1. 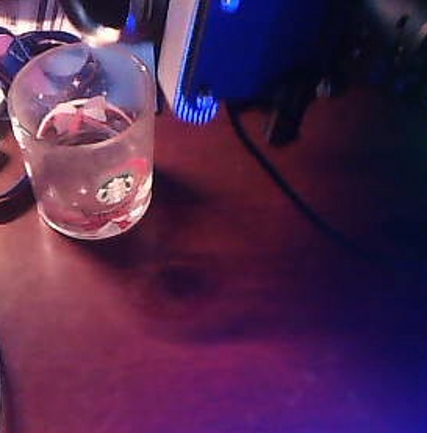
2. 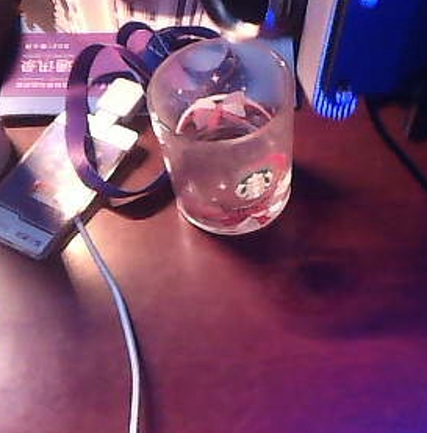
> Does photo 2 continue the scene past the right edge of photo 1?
no
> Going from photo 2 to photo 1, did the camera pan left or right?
right
